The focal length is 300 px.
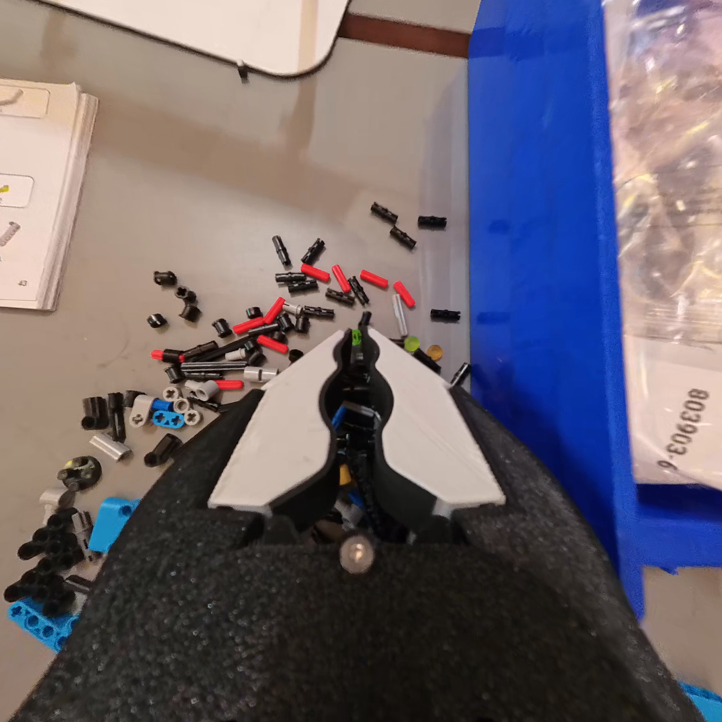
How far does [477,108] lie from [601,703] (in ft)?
0.746

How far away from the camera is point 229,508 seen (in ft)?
0.207

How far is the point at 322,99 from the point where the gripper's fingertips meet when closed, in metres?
0.148

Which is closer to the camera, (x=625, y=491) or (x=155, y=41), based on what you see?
(x=625, y=491)

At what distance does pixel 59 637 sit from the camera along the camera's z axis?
131 millimetres

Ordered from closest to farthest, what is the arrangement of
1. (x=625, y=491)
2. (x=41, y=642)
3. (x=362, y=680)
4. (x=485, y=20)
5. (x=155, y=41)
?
(x=362, y=680) < (x=625, y=491) < (x=41, y=642) < (x=485, y=20) < (x=155, y=41)

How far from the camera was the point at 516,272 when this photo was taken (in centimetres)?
11.2

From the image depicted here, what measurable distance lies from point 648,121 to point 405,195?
0.105m

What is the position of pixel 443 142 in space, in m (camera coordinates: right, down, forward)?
(0.050, -0.133, 0.184)

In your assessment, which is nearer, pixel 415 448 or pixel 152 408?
pixel 415 448

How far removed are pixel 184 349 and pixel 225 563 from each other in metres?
0.135

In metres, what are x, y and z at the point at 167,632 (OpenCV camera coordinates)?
(-0.027, 0.039, 0.043)

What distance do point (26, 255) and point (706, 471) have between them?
0.303 m

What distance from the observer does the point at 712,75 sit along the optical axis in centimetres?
9.8

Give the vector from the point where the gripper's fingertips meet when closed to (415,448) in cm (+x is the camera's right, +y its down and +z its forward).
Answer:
(1.4, 3.7, -7.7)

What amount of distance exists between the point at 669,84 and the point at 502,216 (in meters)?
0.061

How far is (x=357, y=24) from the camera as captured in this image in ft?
0.628

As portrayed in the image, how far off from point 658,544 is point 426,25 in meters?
0.302

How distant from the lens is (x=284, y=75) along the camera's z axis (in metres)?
0.183

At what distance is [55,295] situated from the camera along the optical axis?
6.17 inches

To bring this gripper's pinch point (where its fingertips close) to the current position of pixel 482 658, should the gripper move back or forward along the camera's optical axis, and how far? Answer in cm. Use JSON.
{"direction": "back", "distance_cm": 11.2}

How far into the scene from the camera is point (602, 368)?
6.6cm

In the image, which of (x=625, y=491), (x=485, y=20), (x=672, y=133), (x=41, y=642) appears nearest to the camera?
(x=625, y=491)

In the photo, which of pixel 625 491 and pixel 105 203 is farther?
pixel 105 203

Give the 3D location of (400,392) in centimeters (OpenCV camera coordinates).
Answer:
(1.2, 1.0, 9.4)

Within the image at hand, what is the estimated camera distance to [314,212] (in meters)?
0.174

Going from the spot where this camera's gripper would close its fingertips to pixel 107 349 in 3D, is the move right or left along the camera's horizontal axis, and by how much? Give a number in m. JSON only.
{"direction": "left", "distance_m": 0.130}
